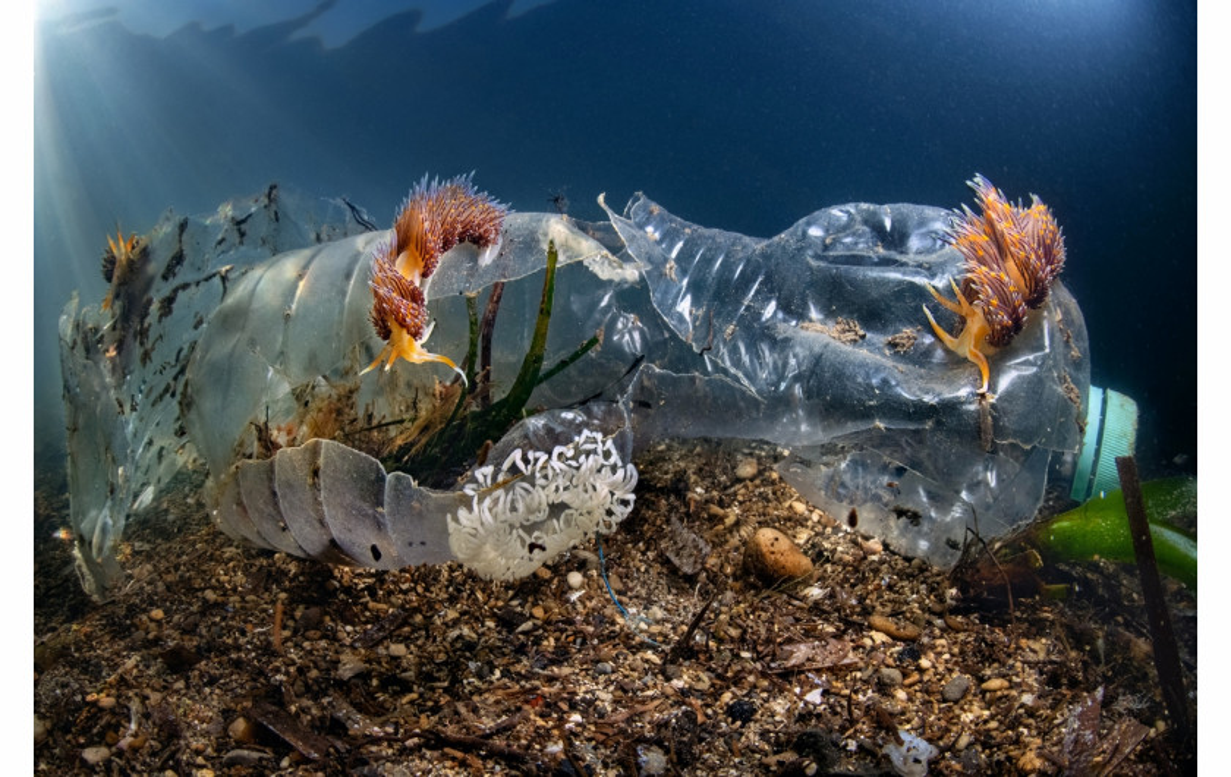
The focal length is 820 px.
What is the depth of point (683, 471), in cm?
21.4
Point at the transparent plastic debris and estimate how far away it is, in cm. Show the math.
Pixel: (582, 424)
Edges: (69, 395), (1088, 373)
Size in pixels = √((1088 − 69)² + (395 − 373)²) = 1019 px
True size ≈ 26.3 cm
Depth = focal length × true size ÷ size in pixels = 820 × 26.3 ÷ 1019 = 21.2 cm
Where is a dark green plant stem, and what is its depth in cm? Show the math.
Pixel: (1154, 603)
Edges: (1124, 456), (1183, 746)
Size in pixels = √((1183 − 1124)² + (746 − 456)²) = 296 px
True size ≈ 6.2 cm
Depth = focal length × true size ÷ size in pixels = 820 × 6.2 ÷ 296 = 17.2 cm
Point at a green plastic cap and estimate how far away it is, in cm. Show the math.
Pixel: (1104, 442)
Edges: (1088, 499), (1118, 392)
Size in pixels = √((1118 − 1088)² + (499 − 392)²) = 111 px
True size ≈ 2.8 cm
Depth = focal length × true size ÷ size in pixels = 820 × 2.8 ÷ 111 = 20.7 cm
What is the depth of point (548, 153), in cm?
22.5
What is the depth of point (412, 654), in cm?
17.5
